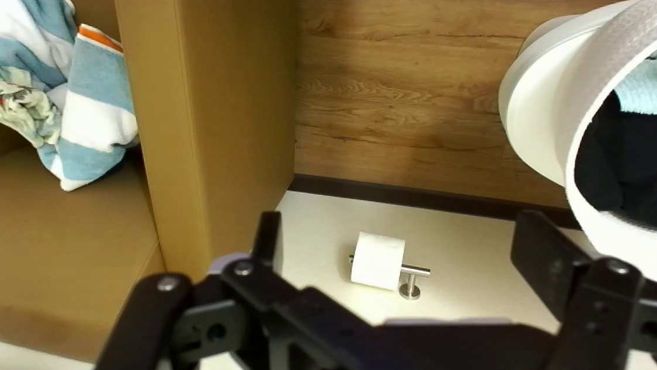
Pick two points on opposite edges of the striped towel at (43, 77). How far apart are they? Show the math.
True span ≈ 25.9 cm
Opposite edges: (1, 123), (93, 26)
Apparent span = √((93 - 1)² + (123 - 26)²) = 134 px
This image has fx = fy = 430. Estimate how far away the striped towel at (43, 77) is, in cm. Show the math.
Depth = focal length × true span / apparent span = 430 × 25.9 / 134 = 83.1 cm
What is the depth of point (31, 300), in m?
0.771
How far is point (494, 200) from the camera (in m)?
1.367
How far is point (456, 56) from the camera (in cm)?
119.1
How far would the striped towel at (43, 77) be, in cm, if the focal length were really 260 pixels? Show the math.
Depth = focal length × true span / apparent span = 260 × 25.9 / 134 = 50.3 cm
